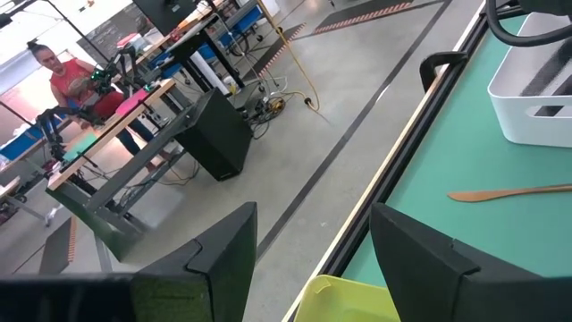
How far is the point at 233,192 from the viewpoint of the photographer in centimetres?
228.6

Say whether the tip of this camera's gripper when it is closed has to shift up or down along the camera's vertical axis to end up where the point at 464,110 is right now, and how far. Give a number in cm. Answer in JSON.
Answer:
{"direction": "up", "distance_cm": 10.1}

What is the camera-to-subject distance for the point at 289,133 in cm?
245.4

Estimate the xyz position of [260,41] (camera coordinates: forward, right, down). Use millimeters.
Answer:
(4325, -419, -1828)

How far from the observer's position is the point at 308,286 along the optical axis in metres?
0.292

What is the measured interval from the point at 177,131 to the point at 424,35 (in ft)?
7.090

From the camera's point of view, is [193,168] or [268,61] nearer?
[193,168]

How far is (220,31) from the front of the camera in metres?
3.411

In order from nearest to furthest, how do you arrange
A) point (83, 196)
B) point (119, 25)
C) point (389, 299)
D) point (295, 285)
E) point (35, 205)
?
1. point (389, 299)
2. point (295, 285)
3. point (83, 196)
4. point (119, 25)
5. point (35, 205)

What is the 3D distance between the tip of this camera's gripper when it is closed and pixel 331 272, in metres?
0.270

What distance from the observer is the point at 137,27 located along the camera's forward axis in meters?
3.525

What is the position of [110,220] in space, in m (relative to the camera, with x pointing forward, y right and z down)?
(2.577, -1.598, 0.509)

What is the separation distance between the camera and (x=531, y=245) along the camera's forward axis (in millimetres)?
273

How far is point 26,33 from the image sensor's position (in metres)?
3.050

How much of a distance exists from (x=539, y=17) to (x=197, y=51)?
333.2cm

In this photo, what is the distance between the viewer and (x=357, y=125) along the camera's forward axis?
2032 millimetres

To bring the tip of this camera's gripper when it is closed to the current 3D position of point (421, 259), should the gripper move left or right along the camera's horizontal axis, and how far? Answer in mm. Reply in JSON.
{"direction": "right", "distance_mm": 24}

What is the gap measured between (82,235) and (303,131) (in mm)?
2886

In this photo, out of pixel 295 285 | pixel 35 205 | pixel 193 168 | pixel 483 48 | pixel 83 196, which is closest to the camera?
pixel 483 48

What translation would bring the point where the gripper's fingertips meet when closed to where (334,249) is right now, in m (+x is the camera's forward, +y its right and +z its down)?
(0.255, 0.048, 0.089)

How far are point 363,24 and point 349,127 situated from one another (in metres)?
1.742

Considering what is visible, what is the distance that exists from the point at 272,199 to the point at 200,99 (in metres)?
1.163

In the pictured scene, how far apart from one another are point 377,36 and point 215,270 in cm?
314.6

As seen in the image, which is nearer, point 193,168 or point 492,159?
point 492,159

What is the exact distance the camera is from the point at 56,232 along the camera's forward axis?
3.811m

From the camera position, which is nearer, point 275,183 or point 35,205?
point 275,183

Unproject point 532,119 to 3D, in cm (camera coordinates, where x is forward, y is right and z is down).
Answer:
(32.0, 27.2, -4.9)
